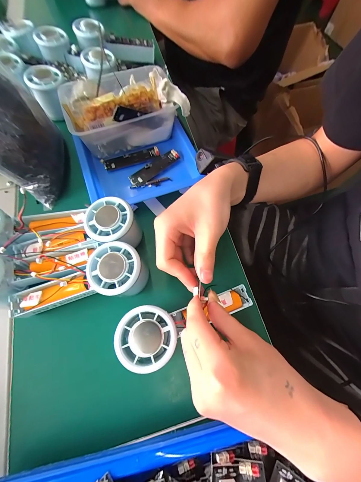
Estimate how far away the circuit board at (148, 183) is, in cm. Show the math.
Edges: (131, 189), (170, 178)
True size ≈ 6.5 cm
Size in pixels = √((170 - 131)² + (189 - 178)²) = 41 px
Focal length ≈ 200 px
Distance from the camera = focal length · true size / size in pixels = 200 · 6.5 / 41 = 31.7 cm
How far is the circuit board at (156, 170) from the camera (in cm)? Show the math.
Edges: (131, 185), (178, 153)
True size ≈ 9.2 cm
Size in pixels = √((178 - 131)² + (185 - 153)²) = 57 px
Distance from the camera = focal length · true size / size in pixels = 200 · 9.2 / 57 = 32.3 cm
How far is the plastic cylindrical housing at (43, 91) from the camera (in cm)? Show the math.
Edges: (28, 67), (63, 119)
True size ≈ 10.7 cm
Size in pixels = √((63 - 28)² + (119 - 67)²) = 63 px
Distance from the camera = focal length · true size / size in pixels = 200 · 10.7 / 63 = 34.0 cm
